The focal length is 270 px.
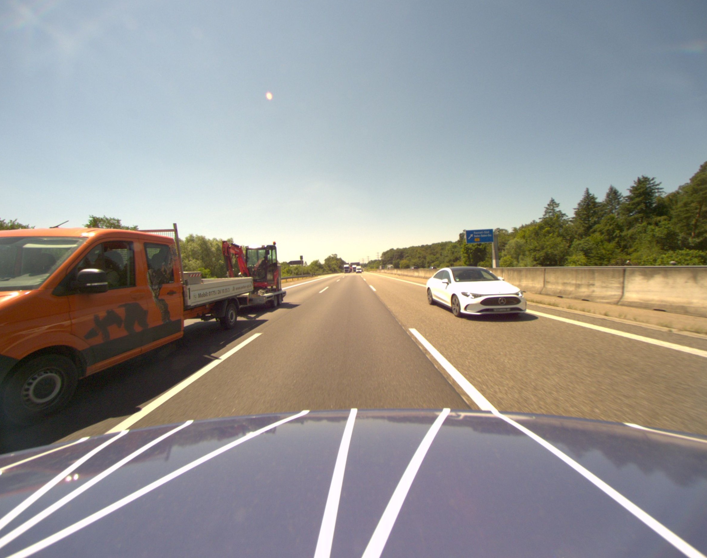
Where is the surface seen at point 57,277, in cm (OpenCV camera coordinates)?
(-492, -3, 457)

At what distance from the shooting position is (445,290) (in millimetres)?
10917

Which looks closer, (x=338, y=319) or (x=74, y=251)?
(x=74, y=251)

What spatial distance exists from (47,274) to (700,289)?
44.7ft

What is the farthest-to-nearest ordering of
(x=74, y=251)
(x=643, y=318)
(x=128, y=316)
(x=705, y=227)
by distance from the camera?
1. (x=705, y=227)
2. (x=643, y=318)
3. (x=128, y=316)
4. (x=74, y=251)

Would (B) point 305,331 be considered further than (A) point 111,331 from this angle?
Yes

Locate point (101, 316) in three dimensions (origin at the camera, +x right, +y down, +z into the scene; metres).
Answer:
(-3.36, 0.49, 3.67)

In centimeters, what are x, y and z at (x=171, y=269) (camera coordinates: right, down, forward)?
(-342, -18, 516)

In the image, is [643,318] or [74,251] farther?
[643,318]

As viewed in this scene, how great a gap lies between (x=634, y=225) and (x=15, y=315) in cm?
8805

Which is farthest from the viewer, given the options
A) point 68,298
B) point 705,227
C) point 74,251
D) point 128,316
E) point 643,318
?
point 705,227

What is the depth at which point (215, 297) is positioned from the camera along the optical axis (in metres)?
6.62

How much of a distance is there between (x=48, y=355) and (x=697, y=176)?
3237 inches

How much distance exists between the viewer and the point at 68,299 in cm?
331

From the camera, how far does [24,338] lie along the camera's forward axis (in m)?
2.86

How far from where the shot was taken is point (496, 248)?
56202 millimetres

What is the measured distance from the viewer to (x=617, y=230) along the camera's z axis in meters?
62.9

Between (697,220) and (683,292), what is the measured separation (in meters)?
66.5

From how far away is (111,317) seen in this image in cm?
383

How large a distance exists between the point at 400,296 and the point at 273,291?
22.4 ft

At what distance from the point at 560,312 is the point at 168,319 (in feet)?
34.8

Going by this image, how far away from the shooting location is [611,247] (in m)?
60.3

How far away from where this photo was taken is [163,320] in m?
4.84
